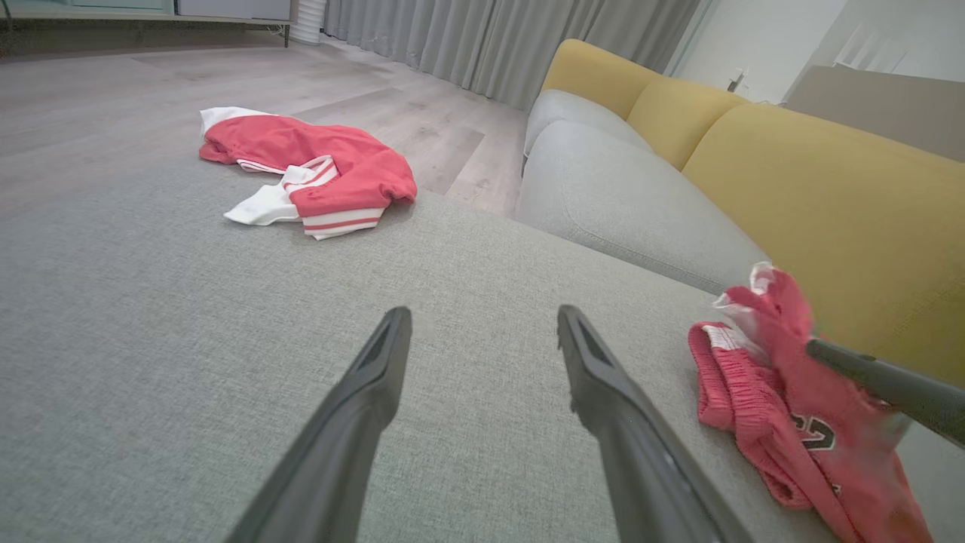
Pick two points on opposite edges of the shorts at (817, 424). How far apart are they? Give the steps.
Physical span ≈ 7.8 cm
Edge pixels: (756, 469), (864, 391)
Span in the image = √((864 − 756)² + (469 − 391)²) = 133 px
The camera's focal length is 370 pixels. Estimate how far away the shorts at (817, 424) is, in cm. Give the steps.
Distance from the camera = focal length × physical span ÷ span in the image = 370 × 7.8 ÷ 133 = 21.7 cm
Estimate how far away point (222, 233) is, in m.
0.26
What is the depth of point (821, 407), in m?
0.21
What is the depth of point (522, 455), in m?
0.20
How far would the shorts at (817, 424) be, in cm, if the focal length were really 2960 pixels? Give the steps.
Distance from the camera = focal length × physical span ÷ span in the image = 2960 × 7.8 ÷ 133 = 173.6 cm
